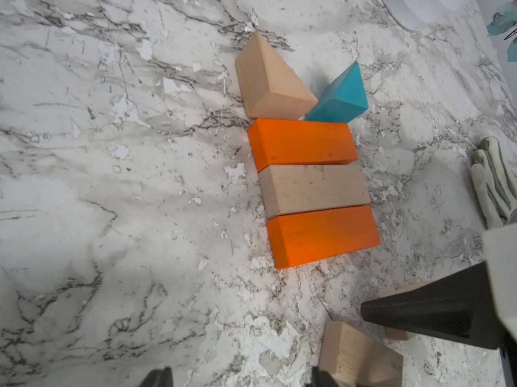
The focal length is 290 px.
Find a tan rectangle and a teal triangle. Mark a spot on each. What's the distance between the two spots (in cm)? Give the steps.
Tan rectangle: at (299, 188), depth ≈ 18.3 cm
Teal triangle: at (342, 101), depth ≈ 20.5 cm
Gap in the image plane ≈ 7.0 cm
Depth gap = 20.5 - 18.3 = 2.2 cm
Straight-line distance = sqrt(gap in the image plane^2 + depth gap^2) = sqrt(7.0^2 + 2.2^2) = 7.3 cm
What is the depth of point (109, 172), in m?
0.141
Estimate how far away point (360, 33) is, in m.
0.302
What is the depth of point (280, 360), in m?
0.163
